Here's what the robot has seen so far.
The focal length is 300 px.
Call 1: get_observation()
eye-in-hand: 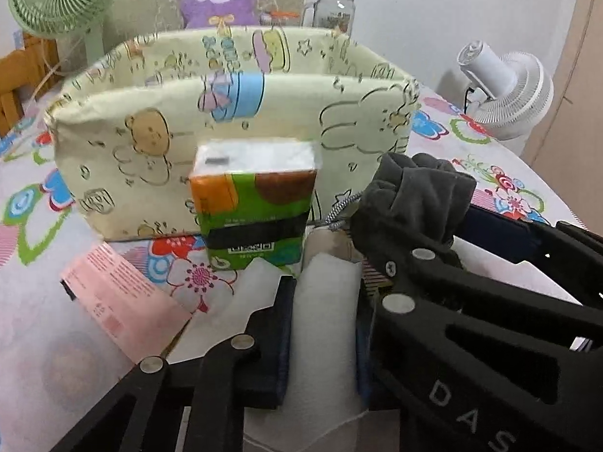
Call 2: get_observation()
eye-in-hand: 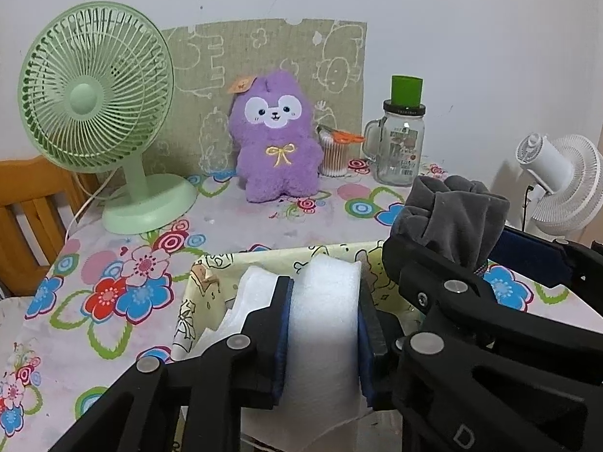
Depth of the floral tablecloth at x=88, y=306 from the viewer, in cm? Around 25.3 centimetres
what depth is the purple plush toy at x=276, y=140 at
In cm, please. Around 43.4 centimetres
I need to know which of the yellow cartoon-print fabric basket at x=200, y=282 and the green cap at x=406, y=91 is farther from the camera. The green cap
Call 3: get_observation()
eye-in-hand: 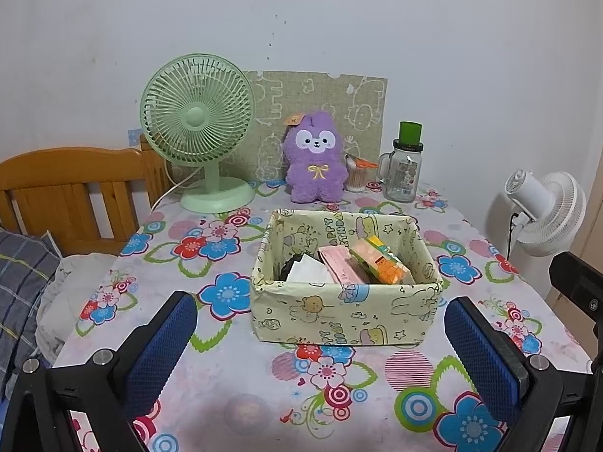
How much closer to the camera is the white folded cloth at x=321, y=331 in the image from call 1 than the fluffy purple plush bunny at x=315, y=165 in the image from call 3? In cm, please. 55.6 centimetres
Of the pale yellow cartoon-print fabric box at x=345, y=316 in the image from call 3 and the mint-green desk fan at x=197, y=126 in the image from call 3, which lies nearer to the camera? The pale yellow cartoon-print fabric box
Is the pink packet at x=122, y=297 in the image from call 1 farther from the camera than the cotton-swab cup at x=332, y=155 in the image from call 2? No
